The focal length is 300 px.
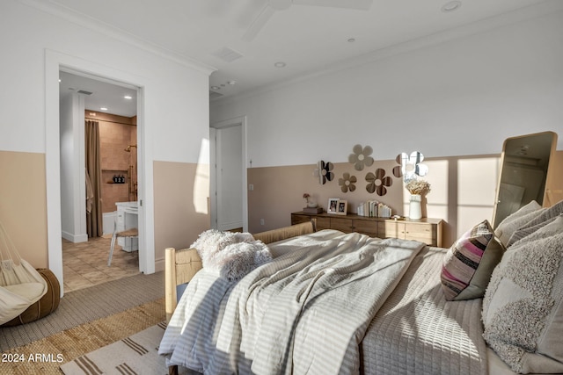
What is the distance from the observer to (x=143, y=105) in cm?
362

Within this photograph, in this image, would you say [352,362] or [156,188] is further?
[156,188]

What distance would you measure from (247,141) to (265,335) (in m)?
4.60

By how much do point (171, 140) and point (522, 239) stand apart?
371 cm

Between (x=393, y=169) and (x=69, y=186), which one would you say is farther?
(x=69, y=186)

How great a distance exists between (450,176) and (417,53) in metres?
1.61

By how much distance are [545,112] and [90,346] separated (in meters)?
4.53

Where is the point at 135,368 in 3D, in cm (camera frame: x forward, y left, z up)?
(187, 92, -114)

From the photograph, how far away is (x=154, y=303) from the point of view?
284cm

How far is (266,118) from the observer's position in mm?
5340

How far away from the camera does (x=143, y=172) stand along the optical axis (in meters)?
3.64

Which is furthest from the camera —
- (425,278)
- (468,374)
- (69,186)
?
(69,186)

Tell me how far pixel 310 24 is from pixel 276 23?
1.19ft

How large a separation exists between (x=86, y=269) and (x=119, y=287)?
103 centimetres

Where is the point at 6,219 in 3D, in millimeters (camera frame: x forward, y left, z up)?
(2611, 2415, -278)

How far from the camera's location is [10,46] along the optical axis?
2635mm

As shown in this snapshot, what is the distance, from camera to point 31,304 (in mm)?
2219

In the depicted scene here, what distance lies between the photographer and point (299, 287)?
1509 millimetres

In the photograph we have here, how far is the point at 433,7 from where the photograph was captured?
2.94m

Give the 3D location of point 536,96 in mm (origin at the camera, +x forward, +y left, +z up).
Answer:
(3027, -2594, 932)

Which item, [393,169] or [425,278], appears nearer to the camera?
[425,278]

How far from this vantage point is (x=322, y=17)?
3076mm

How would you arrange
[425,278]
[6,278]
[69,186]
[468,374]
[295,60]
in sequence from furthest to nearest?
1. [69,186]
2. [295,60]
3. [6,278]
4. [425,278]
5. [468,374]
